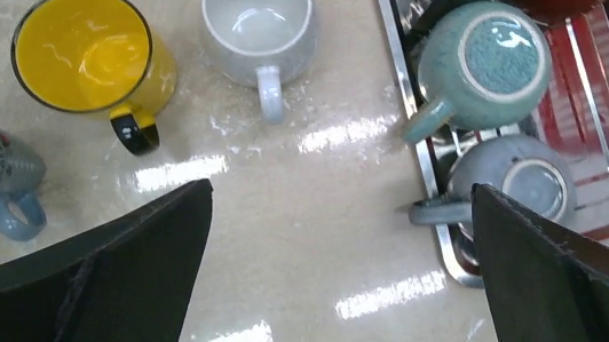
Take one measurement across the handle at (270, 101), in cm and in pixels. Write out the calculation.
Real size ~ 4.3 cm
Opposite edges: (267, 66), (273, 124)
Size in pixels = sqrt((273 - 267)**2 + (124 - 66)**2) = 58 px
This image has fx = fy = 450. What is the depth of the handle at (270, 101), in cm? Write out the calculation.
Distance = focal length * real size / size in pixels = 450 * 4.3 / 58 = 33.4 cm
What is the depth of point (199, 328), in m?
0.363
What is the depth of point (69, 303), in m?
0.075
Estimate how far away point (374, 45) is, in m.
0.422
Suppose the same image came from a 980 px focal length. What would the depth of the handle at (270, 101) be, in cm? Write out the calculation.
Distance = focal length * real size / size in pixels = 980 * 4.3 / 58 = 72.7 cm
